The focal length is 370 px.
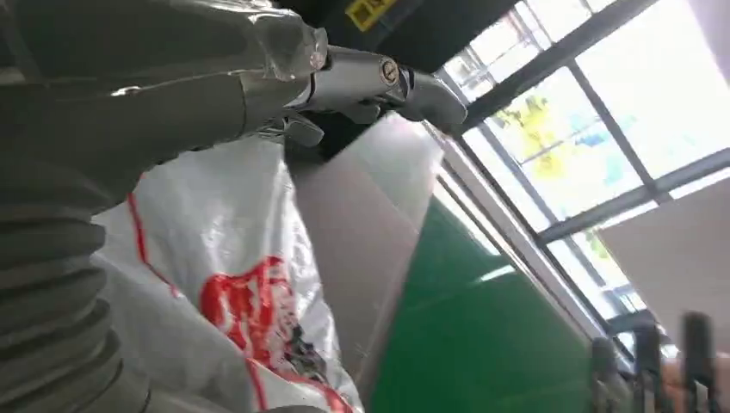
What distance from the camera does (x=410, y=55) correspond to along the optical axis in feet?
0.967

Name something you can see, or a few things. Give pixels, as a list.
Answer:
- bag [215, 259]
